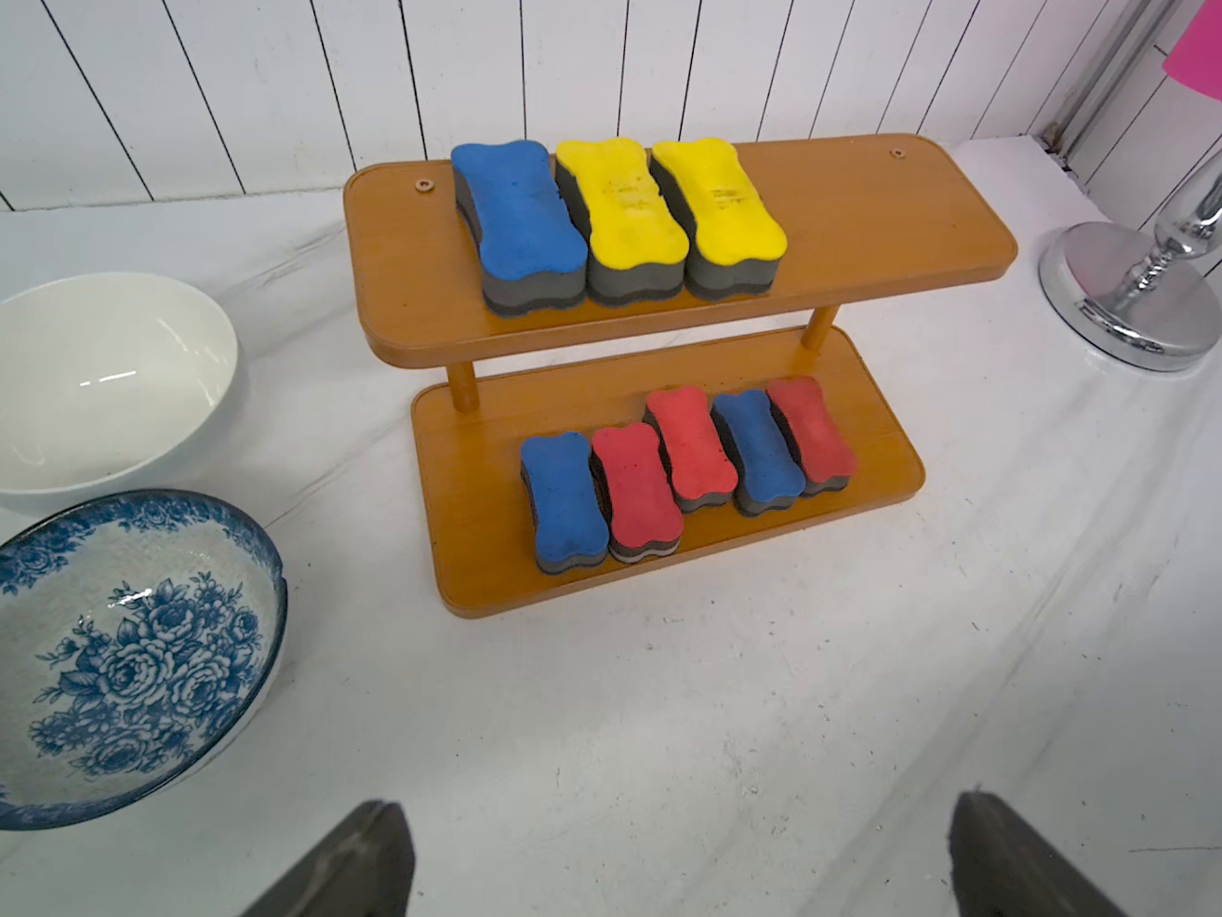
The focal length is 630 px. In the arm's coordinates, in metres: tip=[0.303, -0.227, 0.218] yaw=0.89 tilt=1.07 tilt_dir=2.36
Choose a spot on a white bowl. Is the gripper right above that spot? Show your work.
White bowl: pixel (69, 392)
Where the gripper would land: (570, 883)
Error right in the picture ≈ -0.264 m
Error up in the picture ≈ 0.189 m
Picture right, in the arm's axes = (cos(yaw), sin(yaw)) = (cos(0.89), sin(0.89)) = (0.629, 0.777)
Picture up, in the arm's axes = (-sin(yaw), cos(yaw)) = (-0.777, 0.629)
Move = error right × picture right + error up × picture up = -0.264 × (0.629, 0.777) + 0.189 × (-0.777, 0.629) = (-0.313, -0.086) m
Target = tip + move = (0.303, -0.227) + (-0.313, -0.086) = (-0.010, -0.313) m
Length of the move = √((-0.313)² + (-0.086)²) = 0.325 m
Lined up (within 0.02 m)? 0.325 ≥ 0.02, so no
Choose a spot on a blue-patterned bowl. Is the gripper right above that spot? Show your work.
Blue-patterned bowl: pixel (94, 656)
Where the gripper would land: (570, 883)
Error right in the picture ≈ -0.208 m
Error up in the picture ≈ 0.074 m
Picture right, in the arm's axes = (cos(yaw), sin(yaw)) = (cos(0.89), sin(0.89)) = (0.629, 0.777)
Picture up, in the arm's axes = (-sin(yaw), cos(yaw)) = (-0.777, 0.629)
Move = error right × picture right + error up × picture up = -0.208 × (0.629, 0.777) + 0.074 × (-0.777, 0.629) = (-0.188, -0.115) m
Target = tip + move = (0.303, -0.227) + (-0.188, -0.115) = (0.115, -0.342) m
Length of the move = √((-0.188)² + (-0.115)²) = 0.220 m
Lined up (within 0.02 m)? 0.220 ≥ 0.02, so no
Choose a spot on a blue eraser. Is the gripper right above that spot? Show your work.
Blue eraser: pixel (552, 458)
Where the gripper would land: (570, 883)
Error right in the picture ≈ -0.026 m
Error up in the picture ≈ 0.177 m
Picture right, in the arm's axes = (cos(yaw), sin(yaw)) = (cos(0.89), sin(0.89)) = (0.629, 0.777)
Picture up, in the arm's axes = (-sin(yaw), cos(yaw)) = (-0.777, 0.629)
Move = error right × picture right + error up × picture up = -0.026 × (0.629, 0.777) + 0.177 × (-0.777, 0.629) = (-0.154, 0.091) m
Target = tip + move = (0.303, -0.227) + (-0.154, 0.091) = (0.149, -0.136) m
Length of the move = √((-0.154)² + 0.091²) = 0.179 m
Lined up (within 0.02 m)? 0.179 ≥ 0.02, so no
